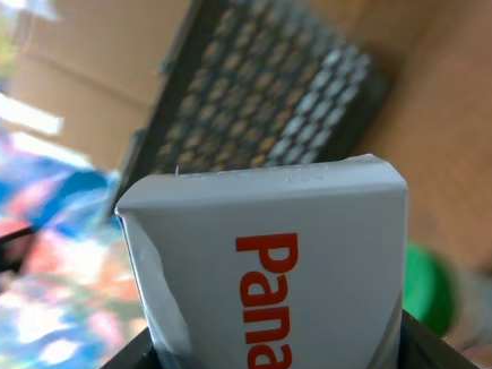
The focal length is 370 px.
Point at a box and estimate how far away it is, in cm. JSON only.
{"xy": [267, 245], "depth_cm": 6.7}
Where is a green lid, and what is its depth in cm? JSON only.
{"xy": [428, 288], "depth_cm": 21.0}
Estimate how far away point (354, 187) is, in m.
0.066
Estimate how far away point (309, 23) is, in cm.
44.0
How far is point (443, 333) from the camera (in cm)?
20.8
